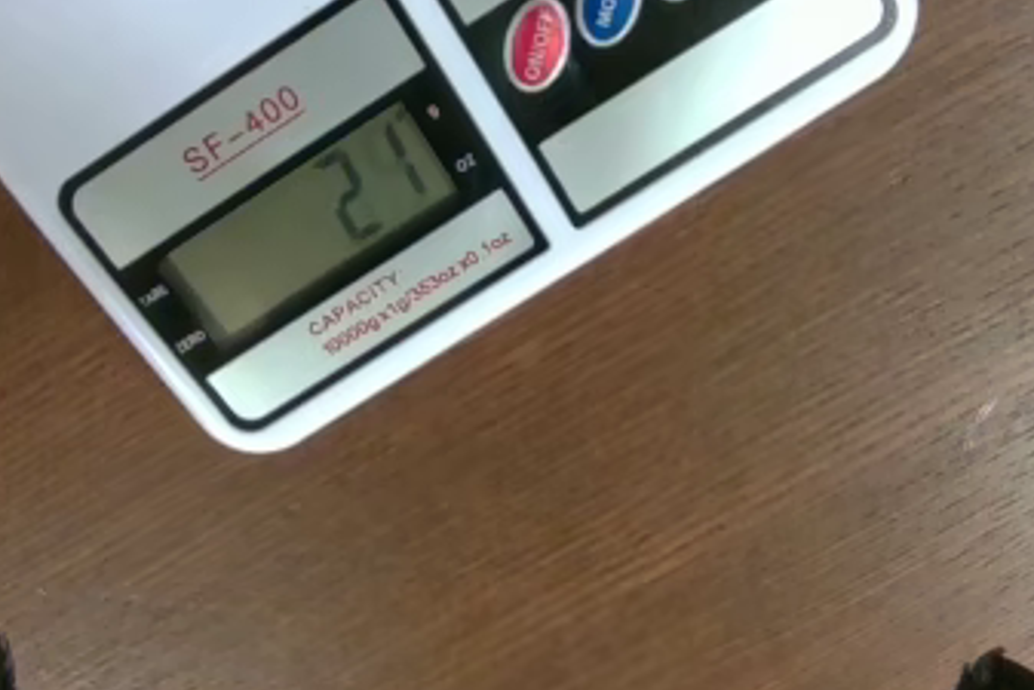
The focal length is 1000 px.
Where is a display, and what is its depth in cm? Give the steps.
Location: (329, 213)
Edge pixels: (192, 301), (432, 147)
Apparent size = √((432 - 192)² + (301 - 147)²) = 285 px
Real size ≈ 5.1 cm
Depth = focal length × real size / apparent size = 1000 × 5.1 / 285 = 17.9 cm
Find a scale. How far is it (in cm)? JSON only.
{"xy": [345, 44], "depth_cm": 16.8}
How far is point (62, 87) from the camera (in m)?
0.17
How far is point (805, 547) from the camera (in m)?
0.22
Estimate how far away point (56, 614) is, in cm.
21.4
